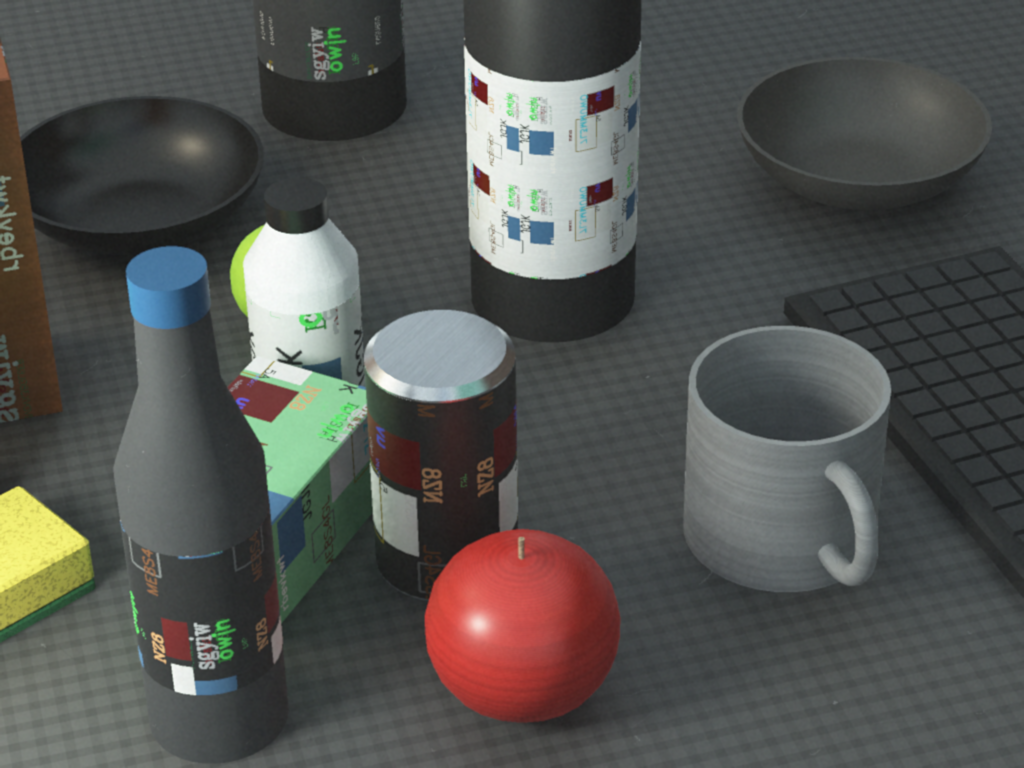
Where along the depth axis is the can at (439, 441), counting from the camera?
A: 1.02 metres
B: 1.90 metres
A
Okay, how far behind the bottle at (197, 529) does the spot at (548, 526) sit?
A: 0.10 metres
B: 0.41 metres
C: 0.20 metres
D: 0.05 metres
C
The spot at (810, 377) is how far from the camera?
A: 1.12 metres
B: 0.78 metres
A
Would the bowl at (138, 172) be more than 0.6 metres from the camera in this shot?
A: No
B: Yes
B
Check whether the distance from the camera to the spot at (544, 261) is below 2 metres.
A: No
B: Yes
B
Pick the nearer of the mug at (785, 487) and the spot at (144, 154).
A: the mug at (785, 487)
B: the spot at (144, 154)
A
